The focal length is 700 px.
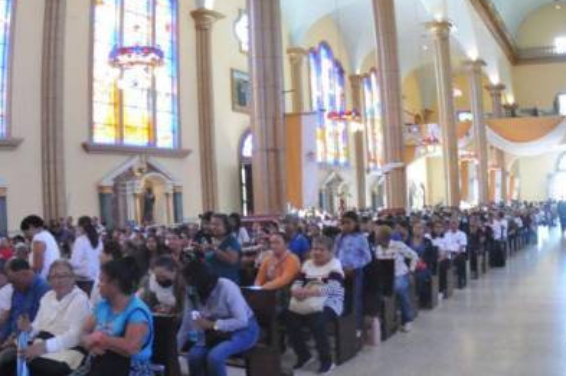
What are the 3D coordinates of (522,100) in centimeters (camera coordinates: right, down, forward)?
(1518, -549, 4469)

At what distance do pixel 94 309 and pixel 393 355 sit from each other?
308cm

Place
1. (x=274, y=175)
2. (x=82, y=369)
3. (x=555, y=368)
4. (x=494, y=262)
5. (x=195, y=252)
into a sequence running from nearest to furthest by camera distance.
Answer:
(x=82, y=369) → (x=555, y=368) → (x=195, y=252) → (x=274, y=175) → (x=494, y=262)

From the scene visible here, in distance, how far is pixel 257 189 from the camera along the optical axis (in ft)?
36.8

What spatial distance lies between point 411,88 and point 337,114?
21.6 metres

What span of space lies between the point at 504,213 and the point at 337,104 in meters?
13.5

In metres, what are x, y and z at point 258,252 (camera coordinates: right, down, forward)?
(-0.30, 0.83, 8.76)

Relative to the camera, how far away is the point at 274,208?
10956mm

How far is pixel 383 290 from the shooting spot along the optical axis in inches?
287

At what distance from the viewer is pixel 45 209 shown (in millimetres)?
17993

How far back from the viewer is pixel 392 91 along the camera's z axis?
54.6 feet

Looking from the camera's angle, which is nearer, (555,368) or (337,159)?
(555,368)

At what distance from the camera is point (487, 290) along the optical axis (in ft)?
36.2

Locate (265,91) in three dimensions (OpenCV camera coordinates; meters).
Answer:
(-0.26, -1.47, 10.96)

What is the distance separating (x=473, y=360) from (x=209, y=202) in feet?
55.6

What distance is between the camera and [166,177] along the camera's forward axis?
69.4 ft

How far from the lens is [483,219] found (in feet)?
52.8

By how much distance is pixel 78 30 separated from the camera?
19.7 metres

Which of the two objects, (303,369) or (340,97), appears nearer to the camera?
(303,369)

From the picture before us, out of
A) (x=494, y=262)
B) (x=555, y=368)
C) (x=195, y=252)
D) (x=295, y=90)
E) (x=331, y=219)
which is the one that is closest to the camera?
(x=555, y=368)

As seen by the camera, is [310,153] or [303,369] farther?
[310,153]

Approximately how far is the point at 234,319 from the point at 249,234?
6565mm

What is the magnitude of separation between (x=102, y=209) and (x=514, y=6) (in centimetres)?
3089
